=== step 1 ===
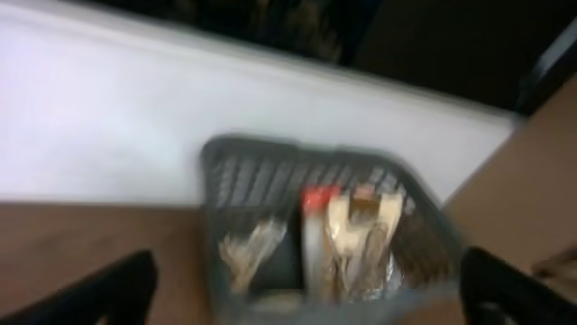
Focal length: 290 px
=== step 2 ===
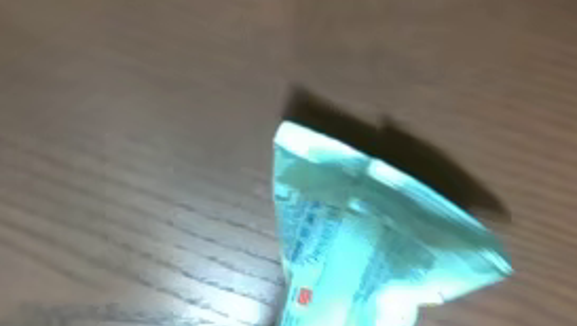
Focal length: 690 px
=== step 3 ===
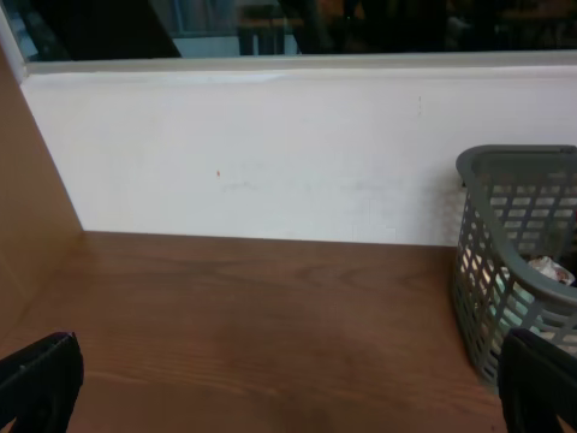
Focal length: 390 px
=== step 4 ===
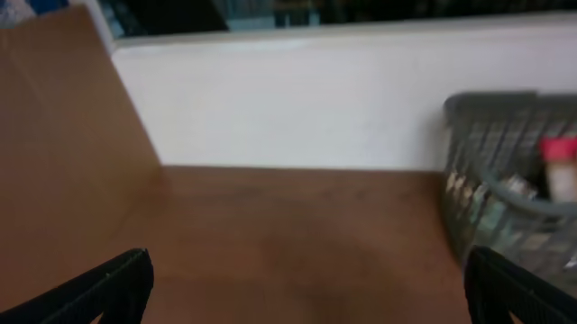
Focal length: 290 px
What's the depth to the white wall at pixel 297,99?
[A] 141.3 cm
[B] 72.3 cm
B

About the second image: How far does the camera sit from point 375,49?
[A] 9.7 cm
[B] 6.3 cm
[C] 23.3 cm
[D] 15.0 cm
C

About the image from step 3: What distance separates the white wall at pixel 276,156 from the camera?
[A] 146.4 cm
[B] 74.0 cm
B

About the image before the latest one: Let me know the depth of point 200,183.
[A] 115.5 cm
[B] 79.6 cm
B

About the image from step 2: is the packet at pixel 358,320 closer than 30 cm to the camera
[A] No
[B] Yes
B

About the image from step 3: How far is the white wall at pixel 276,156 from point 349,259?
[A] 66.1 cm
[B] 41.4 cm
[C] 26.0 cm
C

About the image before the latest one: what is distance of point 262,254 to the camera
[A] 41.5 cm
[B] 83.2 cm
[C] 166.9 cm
B

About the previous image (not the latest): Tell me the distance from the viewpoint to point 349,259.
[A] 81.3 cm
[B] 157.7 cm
A

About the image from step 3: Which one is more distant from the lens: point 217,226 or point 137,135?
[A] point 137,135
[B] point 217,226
B

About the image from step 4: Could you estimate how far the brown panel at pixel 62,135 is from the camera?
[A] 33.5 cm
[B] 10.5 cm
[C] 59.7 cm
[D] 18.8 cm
C

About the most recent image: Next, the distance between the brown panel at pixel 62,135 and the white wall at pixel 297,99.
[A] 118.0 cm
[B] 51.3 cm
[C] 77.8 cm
B

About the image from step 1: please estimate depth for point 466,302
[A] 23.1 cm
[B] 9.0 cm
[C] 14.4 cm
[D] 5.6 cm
B

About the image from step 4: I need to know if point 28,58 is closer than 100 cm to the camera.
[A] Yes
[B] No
A

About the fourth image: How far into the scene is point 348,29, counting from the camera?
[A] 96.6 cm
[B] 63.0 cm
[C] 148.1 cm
B

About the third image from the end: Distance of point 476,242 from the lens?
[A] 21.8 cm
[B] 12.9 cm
A

